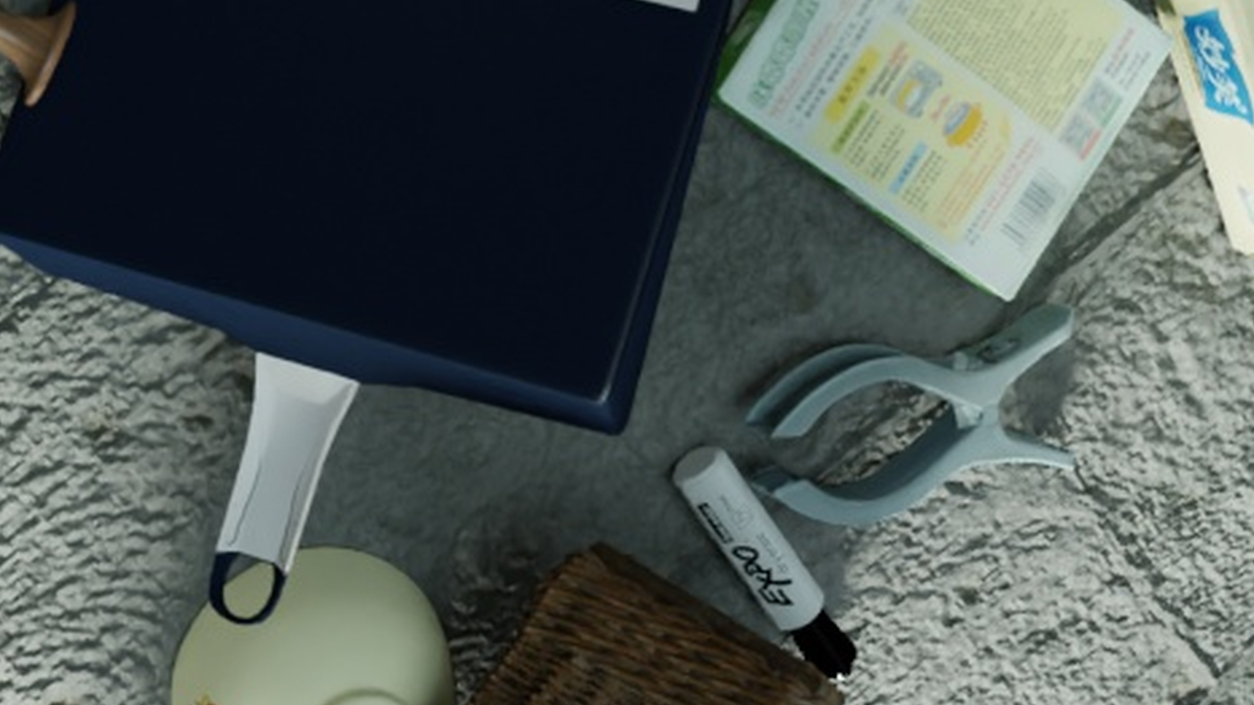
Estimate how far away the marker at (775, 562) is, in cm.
104.9
